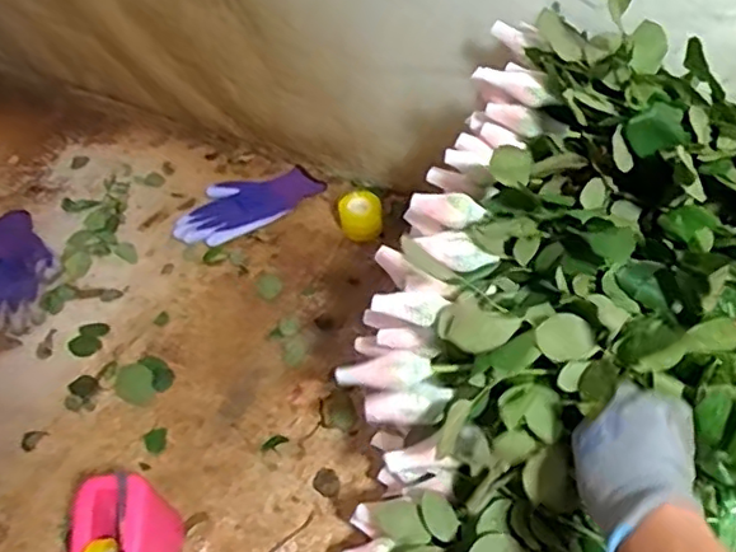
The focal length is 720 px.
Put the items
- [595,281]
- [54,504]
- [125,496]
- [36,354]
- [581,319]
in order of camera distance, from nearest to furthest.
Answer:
[581,319] → [595,281] → [125,496] → [54,504] → [36,354]

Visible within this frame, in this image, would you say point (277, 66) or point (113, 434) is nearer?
point (113, 434)

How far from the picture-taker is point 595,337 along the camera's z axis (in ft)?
1.84

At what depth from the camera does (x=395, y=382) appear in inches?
23.64

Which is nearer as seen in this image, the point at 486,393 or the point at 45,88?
the point at 486,393

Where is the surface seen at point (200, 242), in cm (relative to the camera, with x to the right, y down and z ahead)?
(-23.3, -4.7, 104.2)

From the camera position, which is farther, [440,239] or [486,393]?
[440,239]

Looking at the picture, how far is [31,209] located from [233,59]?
0.35 meters

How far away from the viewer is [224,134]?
1.17m

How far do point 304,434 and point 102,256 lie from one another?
40.7 cm

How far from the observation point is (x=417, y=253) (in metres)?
0.66

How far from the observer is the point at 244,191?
1097 mm

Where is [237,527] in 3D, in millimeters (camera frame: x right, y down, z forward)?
(-136, 265, 772)

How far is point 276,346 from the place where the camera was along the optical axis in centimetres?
92.1

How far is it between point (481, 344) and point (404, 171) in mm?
556

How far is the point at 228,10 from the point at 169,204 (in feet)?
0.96

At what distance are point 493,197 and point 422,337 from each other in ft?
0.49

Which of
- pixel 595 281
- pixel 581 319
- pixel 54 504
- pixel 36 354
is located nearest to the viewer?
pixel 581 319

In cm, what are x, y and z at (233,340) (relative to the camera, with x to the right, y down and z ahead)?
(-16.9, 8.2, 93.7)

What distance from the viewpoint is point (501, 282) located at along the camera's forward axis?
63.8 centimetres

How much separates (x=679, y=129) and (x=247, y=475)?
0.57 metres

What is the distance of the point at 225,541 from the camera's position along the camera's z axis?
0.76 meters

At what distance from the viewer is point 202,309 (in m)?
0.98
